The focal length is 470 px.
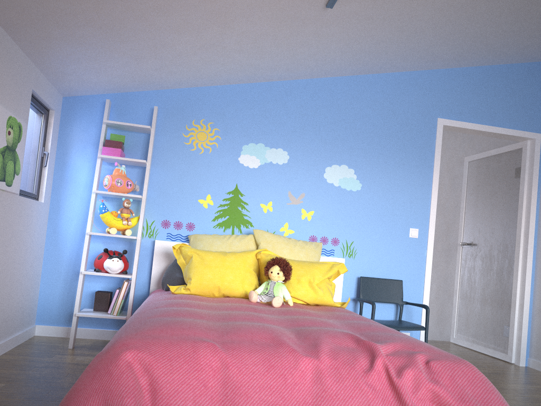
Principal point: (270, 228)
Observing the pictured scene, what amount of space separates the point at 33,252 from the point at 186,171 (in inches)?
50.3

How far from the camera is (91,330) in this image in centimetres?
361

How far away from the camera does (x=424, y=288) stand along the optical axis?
407 cm

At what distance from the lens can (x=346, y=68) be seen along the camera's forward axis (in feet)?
12.6

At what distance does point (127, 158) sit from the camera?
3477mm

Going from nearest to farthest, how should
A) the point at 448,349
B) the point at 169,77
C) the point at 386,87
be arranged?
the point at 169,77
the point at 386,87
the point at 448,349

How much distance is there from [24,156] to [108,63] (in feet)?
2.76

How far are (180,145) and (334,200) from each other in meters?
1.36

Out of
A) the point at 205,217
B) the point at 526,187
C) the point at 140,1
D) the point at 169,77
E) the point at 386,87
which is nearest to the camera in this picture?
the point at 140,1

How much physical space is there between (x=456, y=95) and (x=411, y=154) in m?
0.69

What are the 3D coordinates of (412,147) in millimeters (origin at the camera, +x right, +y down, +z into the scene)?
(1246, -711, 4109)

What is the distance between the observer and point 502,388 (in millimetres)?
3309

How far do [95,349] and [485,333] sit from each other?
364cm

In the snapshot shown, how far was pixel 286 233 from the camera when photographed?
390 cm

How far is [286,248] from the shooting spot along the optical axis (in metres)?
3.54

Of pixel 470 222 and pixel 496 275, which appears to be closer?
pixel 496 275

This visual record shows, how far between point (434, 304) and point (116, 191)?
4242 millimetres

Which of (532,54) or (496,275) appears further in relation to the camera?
(496,275)

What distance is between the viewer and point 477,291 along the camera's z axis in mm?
4835

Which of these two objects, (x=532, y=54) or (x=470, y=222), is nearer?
(x=532, y=54)

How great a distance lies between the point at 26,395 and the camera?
7.42ft

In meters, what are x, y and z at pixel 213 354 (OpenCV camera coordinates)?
(-0.21, 0.46, 1.72)

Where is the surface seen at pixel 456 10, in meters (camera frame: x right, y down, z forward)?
(1.19, -1.40, 2.99)
